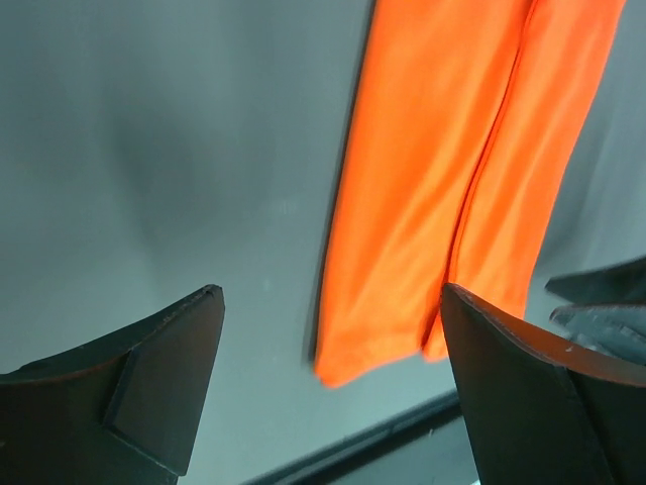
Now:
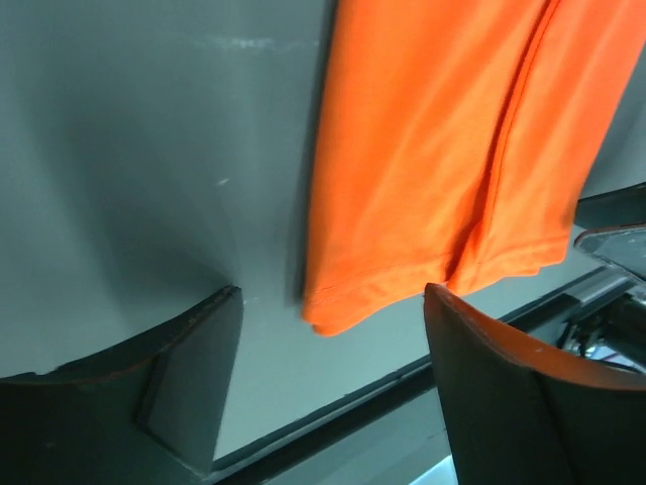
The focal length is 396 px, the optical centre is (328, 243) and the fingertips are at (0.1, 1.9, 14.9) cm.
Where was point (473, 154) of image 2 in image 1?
[436, 256]
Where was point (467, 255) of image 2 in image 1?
[435, 331]
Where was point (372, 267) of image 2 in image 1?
[367, 334]
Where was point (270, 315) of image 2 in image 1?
[287, 371]
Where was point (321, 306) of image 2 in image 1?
[328, 360]
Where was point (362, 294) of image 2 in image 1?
[358, 355]
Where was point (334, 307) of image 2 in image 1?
[339, 362]
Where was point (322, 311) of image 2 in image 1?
[329, 365]
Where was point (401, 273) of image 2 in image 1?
[387, 341]
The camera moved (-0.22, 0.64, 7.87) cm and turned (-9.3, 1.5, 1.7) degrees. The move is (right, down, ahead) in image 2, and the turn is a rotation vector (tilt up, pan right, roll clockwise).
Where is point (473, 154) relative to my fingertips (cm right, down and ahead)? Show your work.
In image 1: (436, 256)
Lens distortion: small
Corrected for the turn = (436, 256) rotated by (9.3, -1.5, -1.7) degrees = (425, 188)
Parallax in x = 425 - 473 = -48 px
Pixels from centre = 425 - 328 = 97 px
Depth = (focal length * move right - pixels from centre * move ahead) / parallax = (396 * (-0.22) - 97 * 7.87) / (-48) = (-87.12 - 763.39) / (-48) = -850.51 / (-48) = 17.7 cm
Right of the camera = (x - centre x) * depth / focal length = (473 - 328) * 17.7 / 396 = 6.5 cm
Down from the camera = (y - centre y) * depth / focal length = (154 - 243) * 17.7 / 396 = -4.0 cm
Offset = (right, down, depth) - fingertips = (6.5, -4.0, 17.7) - (0.1, 1.9, 14.9) = (6.4, -5.9, 2.8) cm
If I closed now, would that point be between the fingertips? no
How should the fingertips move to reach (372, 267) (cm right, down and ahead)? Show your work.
In image 1: (367, 334)
Lens distortion: small, but there's too little parallax to triangulate reliably
Depth: about 17.6 cm
Right of the camera = (x - centre x) * depth / focal length = (372 - 328) * 17.6 / 396 = 2.0 cm
Down from the camera = (y - centre y) * depth / focal length = (267 - 243) * 17.6 / 396 = 1.1 cm
Offset = (right, down, depth) - fingertips = (2.0, 1.1, 17.6) - (0.1, 1.9, 14.9) = (1.9, -0.8, 2.7) cm
If I closed now, would that point be between the fingertips? no
